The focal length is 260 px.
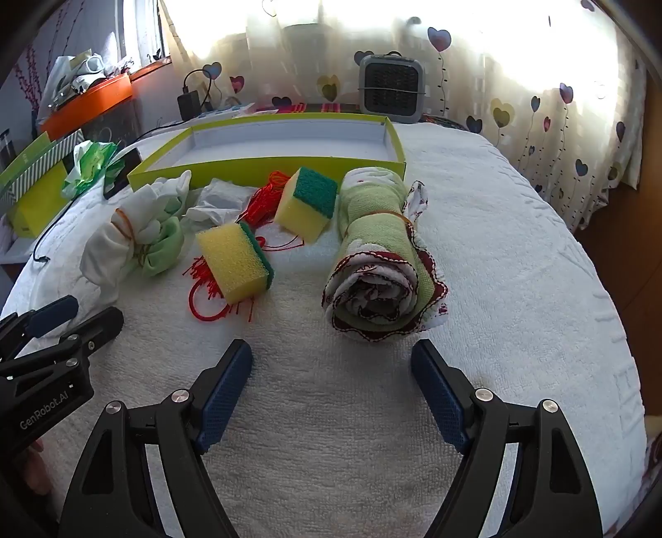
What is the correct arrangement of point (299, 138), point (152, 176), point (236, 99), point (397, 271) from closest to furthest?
point (397, 271) < point (152, 176) < point (299, 138) < point (236, 99)

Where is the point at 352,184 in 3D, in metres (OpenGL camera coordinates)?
(0.014, 0.056, -0.145)

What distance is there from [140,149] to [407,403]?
0.569 m

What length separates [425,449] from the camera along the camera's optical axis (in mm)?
85

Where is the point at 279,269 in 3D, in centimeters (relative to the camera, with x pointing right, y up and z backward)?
(-3.0, 0.5, -15.3)

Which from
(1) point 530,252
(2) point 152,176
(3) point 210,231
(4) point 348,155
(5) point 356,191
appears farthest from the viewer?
(4) point 348,155

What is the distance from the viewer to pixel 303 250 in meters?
0.163

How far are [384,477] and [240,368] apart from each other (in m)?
0.077

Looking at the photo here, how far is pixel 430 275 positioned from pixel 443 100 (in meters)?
0.597

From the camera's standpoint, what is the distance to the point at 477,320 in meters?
0.125

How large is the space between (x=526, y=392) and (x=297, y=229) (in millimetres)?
166

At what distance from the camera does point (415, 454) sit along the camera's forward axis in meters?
0.084

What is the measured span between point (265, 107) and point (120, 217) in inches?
20.63

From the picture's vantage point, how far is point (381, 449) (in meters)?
0.087

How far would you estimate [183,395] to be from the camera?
2.72 inches

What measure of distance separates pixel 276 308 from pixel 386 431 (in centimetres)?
8.3

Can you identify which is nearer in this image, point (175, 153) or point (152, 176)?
point (152, 176)

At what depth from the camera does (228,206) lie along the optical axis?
0.550 feet

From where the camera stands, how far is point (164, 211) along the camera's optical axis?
0.497 ft

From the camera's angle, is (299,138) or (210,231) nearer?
(210,231)

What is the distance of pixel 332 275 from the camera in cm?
10.3

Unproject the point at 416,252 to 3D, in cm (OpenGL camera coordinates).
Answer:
(4.1, 1.2, -11.6)

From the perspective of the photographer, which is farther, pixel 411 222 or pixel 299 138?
pixel 299 138
